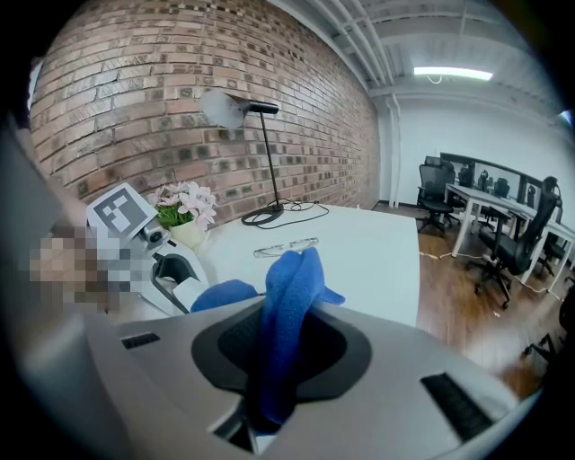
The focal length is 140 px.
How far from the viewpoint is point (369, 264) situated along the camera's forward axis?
0.22 metres

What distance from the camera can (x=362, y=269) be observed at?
21.6cm

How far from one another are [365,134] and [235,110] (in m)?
2.13

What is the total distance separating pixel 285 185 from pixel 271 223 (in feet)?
1.13

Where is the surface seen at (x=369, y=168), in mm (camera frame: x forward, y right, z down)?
(2010, 1446, -1042)

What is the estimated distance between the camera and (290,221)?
18.44 inches

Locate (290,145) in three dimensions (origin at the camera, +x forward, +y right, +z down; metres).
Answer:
(0.694, 0.026, -0.467)

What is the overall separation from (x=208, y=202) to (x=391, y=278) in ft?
1.55

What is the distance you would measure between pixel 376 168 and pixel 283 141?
281.2cm

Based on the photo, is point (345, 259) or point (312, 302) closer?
point (312, 302)

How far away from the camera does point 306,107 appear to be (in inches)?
27.94

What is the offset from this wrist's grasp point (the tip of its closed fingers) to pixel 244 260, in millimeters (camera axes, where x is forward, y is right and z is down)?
(178, -83, 16)

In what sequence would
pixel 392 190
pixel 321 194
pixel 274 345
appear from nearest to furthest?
pixel 274 345 < pixel 321 194 < pixel 392 190

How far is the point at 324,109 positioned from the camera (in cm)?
84.3

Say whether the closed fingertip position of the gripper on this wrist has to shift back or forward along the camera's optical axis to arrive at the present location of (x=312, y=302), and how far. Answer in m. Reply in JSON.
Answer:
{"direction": "back", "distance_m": 0.019}

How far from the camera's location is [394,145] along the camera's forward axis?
221.1cm

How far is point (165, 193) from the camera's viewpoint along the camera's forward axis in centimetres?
31.7

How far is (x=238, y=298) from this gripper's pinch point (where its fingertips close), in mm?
40

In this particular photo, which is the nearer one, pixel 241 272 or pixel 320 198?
pixel 241 272

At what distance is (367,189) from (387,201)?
4.830ft

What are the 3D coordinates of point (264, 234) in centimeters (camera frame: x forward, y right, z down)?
(39.7, -6.3, 1.6)

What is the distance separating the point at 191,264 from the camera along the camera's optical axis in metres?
0.17

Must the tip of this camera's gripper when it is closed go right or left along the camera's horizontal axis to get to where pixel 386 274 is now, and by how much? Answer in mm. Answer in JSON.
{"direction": "right", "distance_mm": 177}

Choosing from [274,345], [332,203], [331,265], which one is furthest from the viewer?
[332,203]

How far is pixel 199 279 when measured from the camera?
17.2 centimetres

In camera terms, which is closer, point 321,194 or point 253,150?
point 253,150

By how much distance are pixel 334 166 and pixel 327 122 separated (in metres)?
0.38
